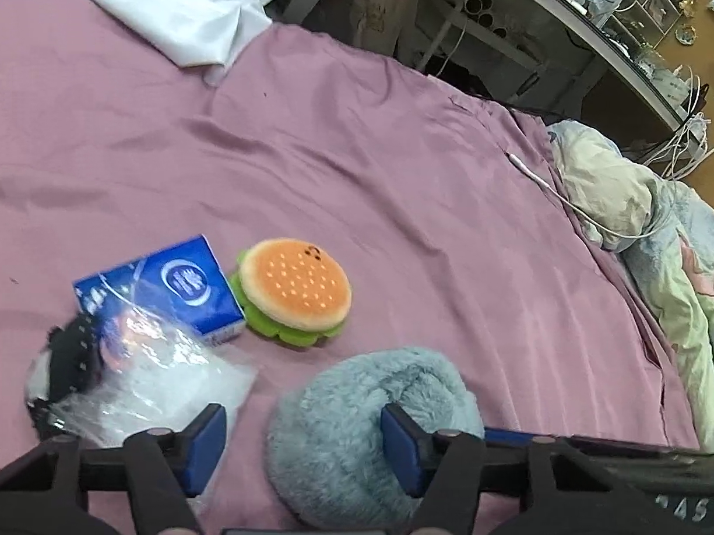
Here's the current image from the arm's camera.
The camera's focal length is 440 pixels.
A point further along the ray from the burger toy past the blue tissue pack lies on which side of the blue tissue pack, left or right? left
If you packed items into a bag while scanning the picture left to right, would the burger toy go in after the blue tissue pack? yes
